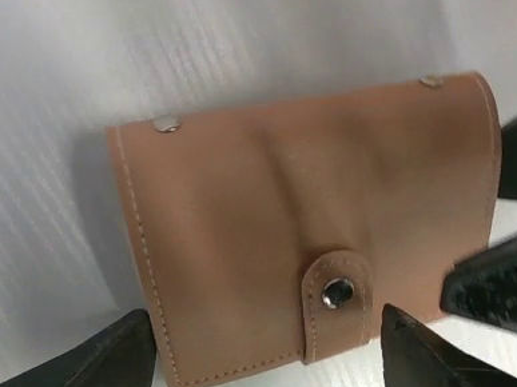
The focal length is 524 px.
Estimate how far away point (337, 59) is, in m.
0.17
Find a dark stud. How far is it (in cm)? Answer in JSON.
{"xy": [338, 291], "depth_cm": 14.5}
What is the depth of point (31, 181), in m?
0.13
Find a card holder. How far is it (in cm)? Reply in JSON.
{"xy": [297, 228], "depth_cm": 13.7}
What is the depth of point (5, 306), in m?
0.13
